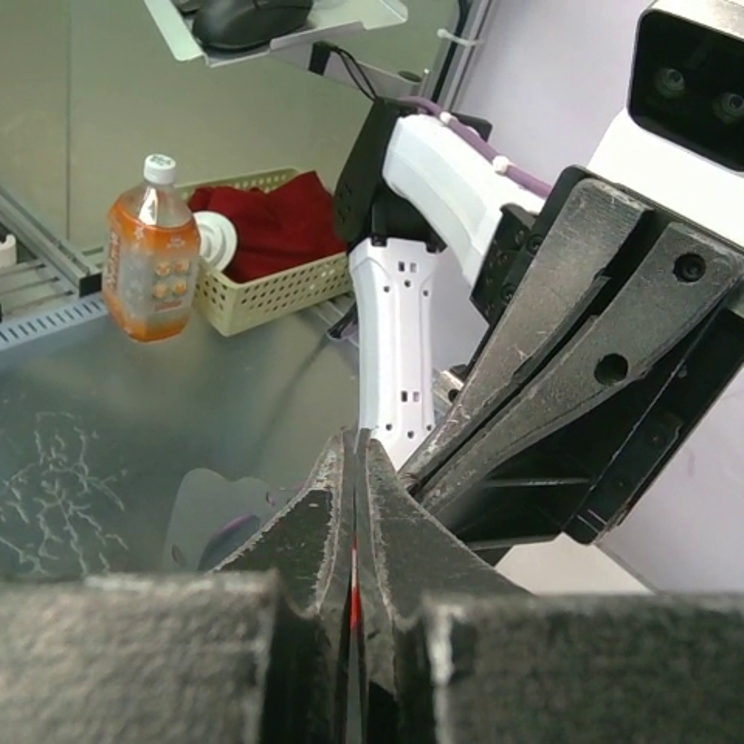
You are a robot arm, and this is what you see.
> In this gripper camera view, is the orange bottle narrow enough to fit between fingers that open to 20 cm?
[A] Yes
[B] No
A
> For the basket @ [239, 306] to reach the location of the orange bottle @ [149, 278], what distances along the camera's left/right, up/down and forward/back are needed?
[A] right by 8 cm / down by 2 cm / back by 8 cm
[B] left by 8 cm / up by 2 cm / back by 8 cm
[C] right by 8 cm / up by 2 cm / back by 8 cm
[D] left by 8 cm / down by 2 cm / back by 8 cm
B
